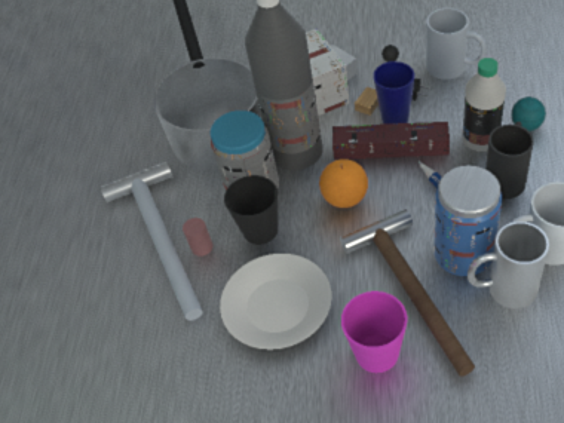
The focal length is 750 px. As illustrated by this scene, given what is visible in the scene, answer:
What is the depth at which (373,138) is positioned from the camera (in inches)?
47.28

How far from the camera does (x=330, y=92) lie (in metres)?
1.27

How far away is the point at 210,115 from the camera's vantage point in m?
1.33

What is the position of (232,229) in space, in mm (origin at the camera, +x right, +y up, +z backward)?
(-75, -28, -1173)

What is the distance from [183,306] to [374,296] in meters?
0.28

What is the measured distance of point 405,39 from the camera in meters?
1.40

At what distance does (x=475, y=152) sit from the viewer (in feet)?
3.94

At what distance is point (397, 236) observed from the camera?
1.12m

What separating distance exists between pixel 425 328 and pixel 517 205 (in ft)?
0.86

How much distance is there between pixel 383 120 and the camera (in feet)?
4.13

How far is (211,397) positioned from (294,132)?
0.42 metres

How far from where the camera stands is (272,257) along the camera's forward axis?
110.5 cm

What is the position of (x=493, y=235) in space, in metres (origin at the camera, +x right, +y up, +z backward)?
(0.290, -0.032, -0.997)

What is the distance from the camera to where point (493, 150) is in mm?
1072

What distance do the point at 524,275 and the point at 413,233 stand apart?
21.4cm

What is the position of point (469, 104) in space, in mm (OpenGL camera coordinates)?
(291, 167, -1139)

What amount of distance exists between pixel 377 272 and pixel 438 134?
0.26 m
